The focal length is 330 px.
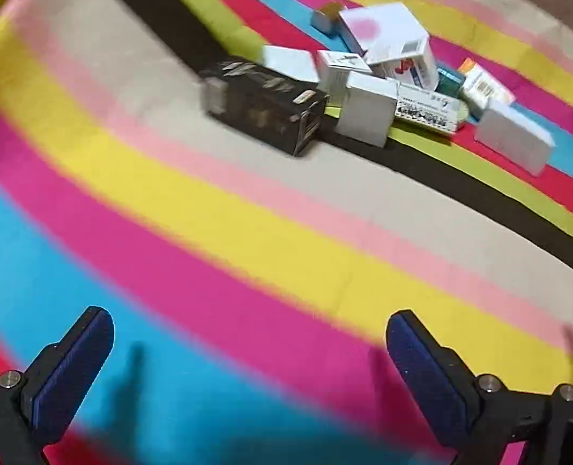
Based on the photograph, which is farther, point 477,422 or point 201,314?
point 201,314

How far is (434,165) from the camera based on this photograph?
244 millimetres

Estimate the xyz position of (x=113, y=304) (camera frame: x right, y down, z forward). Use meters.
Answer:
(-0.081, 0.036, 0.141)

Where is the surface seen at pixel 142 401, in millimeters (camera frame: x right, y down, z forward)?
(-58, 72, 117)

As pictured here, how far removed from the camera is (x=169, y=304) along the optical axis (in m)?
0.147

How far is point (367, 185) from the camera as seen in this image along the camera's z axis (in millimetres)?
216

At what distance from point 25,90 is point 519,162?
0.430 meters

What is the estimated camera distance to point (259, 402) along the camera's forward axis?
12.6cm

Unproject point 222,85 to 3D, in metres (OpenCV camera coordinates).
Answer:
(-0.042, -0.100, 0.208)

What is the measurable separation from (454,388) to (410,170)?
189 millimetres

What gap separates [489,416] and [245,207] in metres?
0.161

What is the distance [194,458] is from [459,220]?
207mm

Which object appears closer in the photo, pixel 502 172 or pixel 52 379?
pixel 52 379

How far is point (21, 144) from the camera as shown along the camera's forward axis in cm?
17.4

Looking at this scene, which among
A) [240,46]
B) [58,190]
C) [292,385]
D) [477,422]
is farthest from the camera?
[240,46]

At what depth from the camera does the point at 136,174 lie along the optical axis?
19.6 cm

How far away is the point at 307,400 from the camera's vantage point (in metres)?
0.129

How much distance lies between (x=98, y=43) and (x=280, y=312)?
0.232 meters

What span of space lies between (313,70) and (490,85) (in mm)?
209

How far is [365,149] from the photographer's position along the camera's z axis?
0.242 metres

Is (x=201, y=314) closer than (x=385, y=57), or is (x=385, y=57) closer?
(x=201, y=314)

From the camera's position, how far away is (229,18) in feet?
0.811

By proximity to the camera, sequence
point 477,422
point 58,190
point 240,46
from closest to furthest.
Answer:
point 477,422 → point 58,190 → point 240,46
